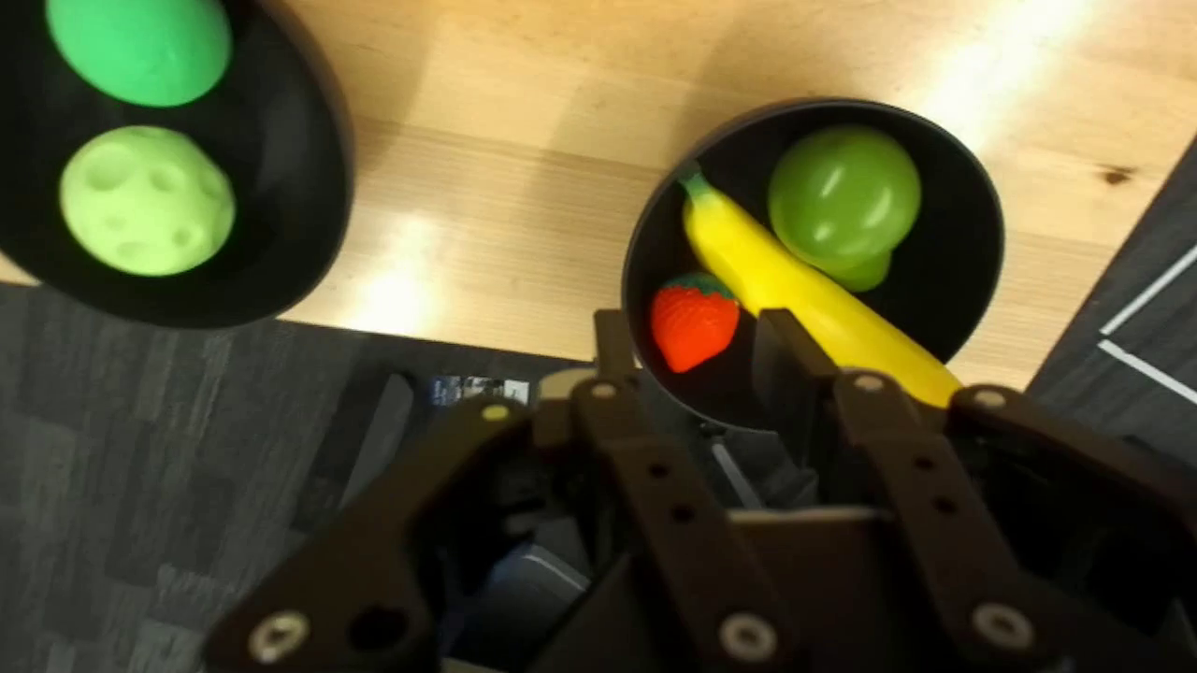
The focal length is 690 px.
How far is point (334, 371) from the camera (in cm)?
129.0
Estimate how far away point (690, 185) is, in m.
0.32
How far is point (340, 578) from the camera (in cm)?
8.1
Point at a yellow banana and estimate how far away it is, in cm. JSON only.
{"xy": [824, 304], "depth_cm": 31.6}
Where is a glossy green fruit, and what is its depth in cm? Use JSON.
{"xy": [845, 195], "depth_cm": 30.1}
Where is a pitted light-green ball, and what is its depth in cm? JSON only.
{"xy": [146, 201], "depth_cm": 29.4}
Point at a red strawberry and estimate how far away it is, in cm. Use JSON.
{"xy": [692, 337], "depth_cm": 33.8}
